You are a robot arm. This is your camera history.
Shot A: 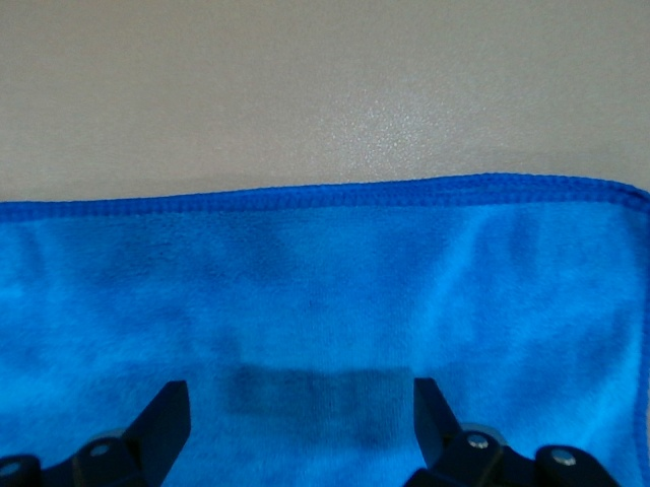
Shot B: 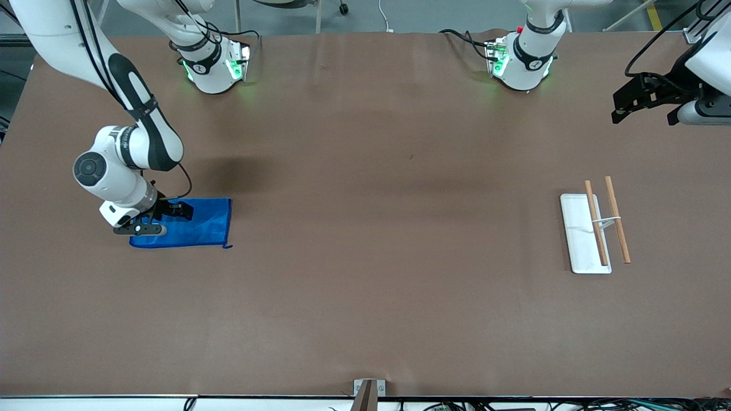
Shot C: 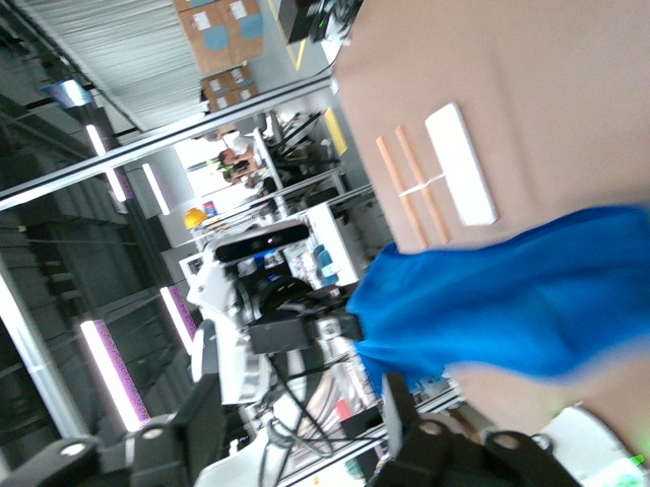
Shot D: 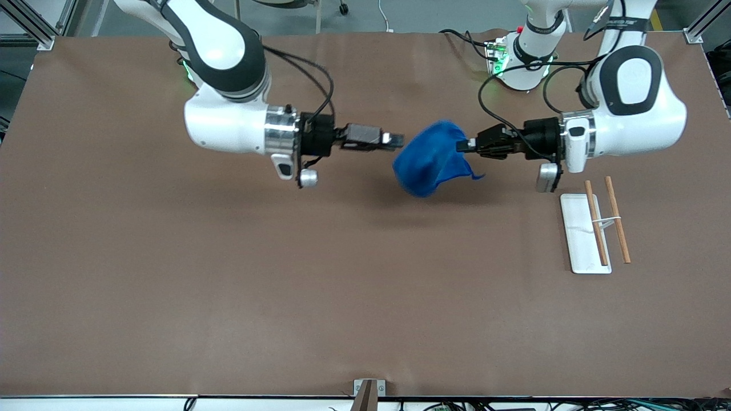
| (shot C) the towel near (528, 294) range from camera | 317 millimetres. |
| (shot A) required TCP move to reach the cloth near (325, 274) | 10 millimetres right, 49 millimetres up and 6 millimetres back. |
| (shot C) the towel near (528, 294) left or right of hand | Right. |
